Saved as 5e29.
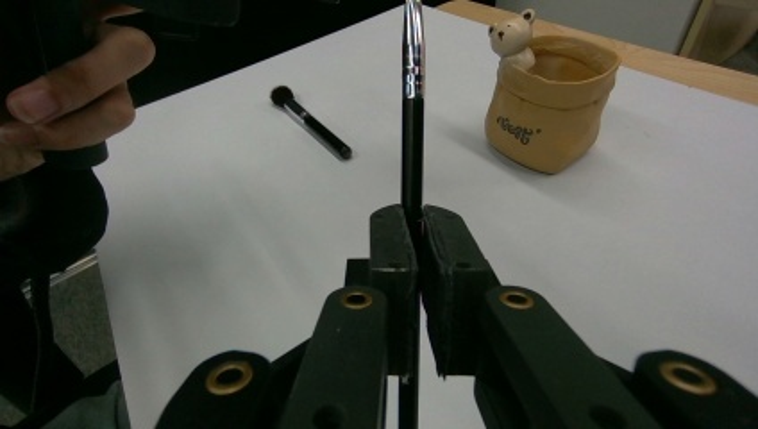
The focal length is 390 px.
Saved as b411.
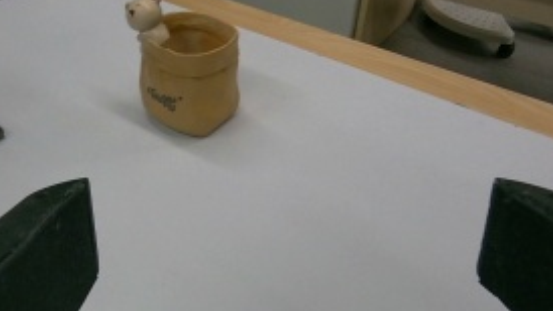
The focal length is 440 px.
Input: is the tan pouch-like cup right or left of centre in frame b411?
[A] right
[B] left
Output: B
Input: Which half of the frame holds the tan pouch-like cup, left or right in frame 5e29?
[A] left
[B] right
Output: B
